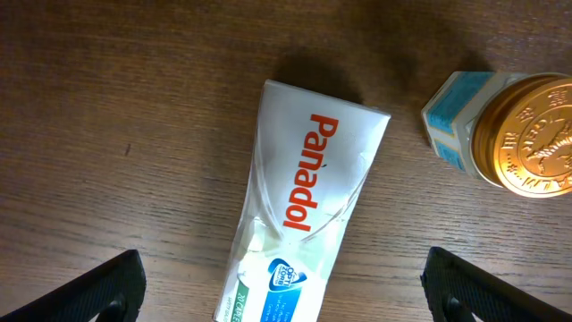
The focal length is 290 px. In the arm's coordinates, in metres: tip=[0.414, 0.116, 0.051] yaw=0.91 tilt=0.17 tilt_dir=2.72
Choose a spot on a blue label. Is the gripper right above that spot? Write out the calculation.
Blue label: at (467, 84)
Going straight down, the gripper lands at: (287, 226)
Error right in the image ≈ 0.073 m
Error up in the image ≈ 0.056 m
Image right, in the arm's axes = (cos(yaw), sin(yaw)) = (cos(0.91), sin(0.91)) = (0.614, 0.790)
Image up, in the arm's axes = (-sin(yaw), cos(yaw)) = (-0.790, 0.614)
Move = error right * image right + error up * image up = 0.073 * (0.614, 0.790) + 0.056 * (-0.790, 0.614) = (0.001, 0.092) m
Target = tip + move = (0.414, 0.116) + (0.001, 0.092) = (0.415, 0.208) m
Distance to move = sqrt(0.001^2 + 0.092^2) = 0.092 m
Lined up (within 0.02 m)? 0.092 >= 0.02, so no
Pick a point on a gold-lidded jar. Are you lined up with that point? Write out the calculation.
Gold-lidded jar: at (521, 138)
Going straight down, the gripper lands at: (287, 226)
Error right in the image ≈ 0.074 m
Error up in the image ≈ 0.041 m
Image right, in the arm's axes = (cos(yaw), sin(yaw)) = (cos(0.91), sin(0.91)) = (0.614, 0.790)
Image up, in the arm's axes = (-sin(yaw), cos(yaw)) = (-0.790, 0.614)
Move = error right * image right + error up * image up = 0.074 * (0.614, 0.790) + 0.041 * (-0.790, 0.614) = (0.013, 0.084) m
Target = tip + move = (0.414, 0.116) + (0.013, 0.084) = (0.427, 0.200) m
Distance to move = sqrt(0.013^2 + 0.084^2) = 0.085 m
Lined up (within 0.02 m)? 0.085 >= 0.02, so no
